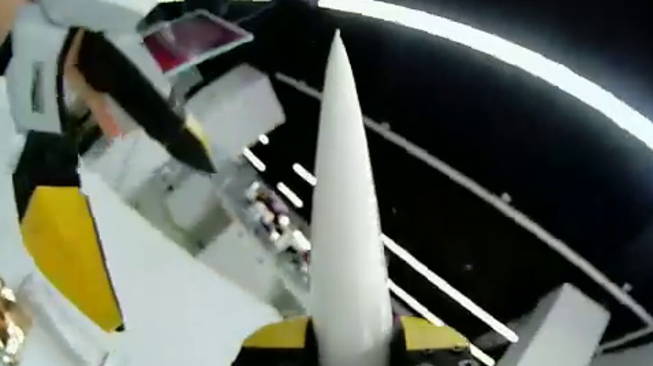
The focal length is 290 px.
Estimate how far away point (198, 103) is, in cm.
411.1
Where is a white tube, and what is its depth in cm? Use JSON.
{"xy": [351, 307], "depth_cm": 9.3}
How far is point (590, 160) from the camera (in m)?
1.629
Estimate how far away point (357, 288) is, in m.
0.097
